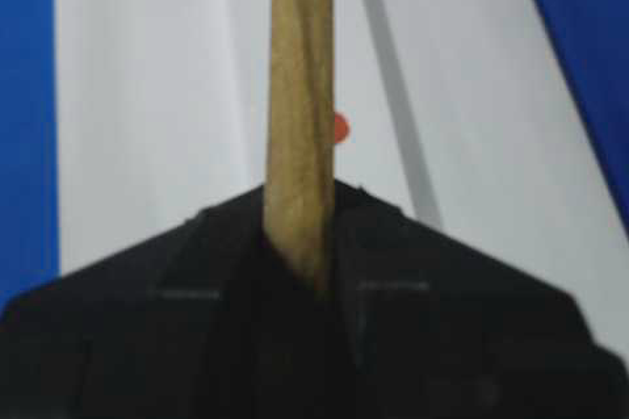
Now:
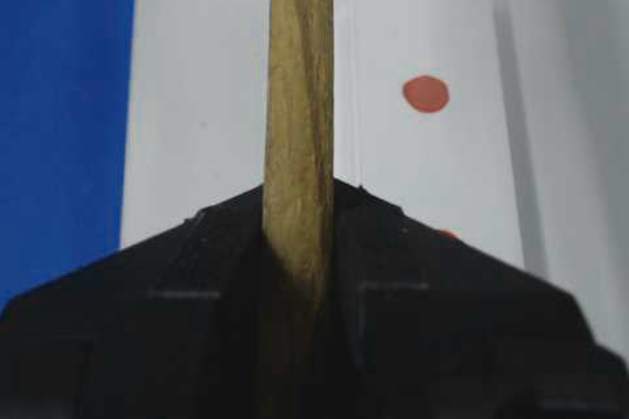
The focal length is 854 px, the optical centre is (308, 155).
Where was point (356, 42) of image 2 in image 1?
out of view
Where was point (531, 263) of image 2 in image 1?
[382, 27]
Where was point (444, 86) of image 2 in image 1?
out of view
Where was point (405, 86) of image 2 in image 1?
out of view
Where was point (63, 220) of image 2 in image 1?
[11, 41]
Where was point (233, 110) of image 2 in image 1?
out of view
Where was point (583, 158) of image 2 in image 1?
out of view
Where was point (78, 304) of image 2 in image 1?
on the gripper
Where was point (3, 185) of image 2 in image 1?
out of view
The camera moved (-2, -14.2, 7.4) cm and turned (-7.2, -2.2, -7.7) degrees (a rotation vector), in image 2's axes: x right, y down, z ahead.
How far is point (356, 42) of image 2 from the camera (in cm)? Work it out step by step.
In image 1: out of view, so can't triangulate
Depth ~ 32.6 cm
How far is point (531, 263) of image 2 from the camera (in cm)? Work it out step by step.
In image 1: (382, 27)
Lens distortion: small
Corrected for the turn = (382, 27) rotated by (7.2, 2.2, 7.7) degrees = (442, -72)
Shift in y = -72 - 263 = -335 px
Pixels from centre = -72 - 155 = -227 px
Depth = (focal length * move down - pixels from centre * move ahead) / shift = (854 * (-14.2) - (-227) * 7.4) / (-335) = (-12126.8 - (-1679.8)) / (-335) = -10447 / (-335) = 31.2 cm
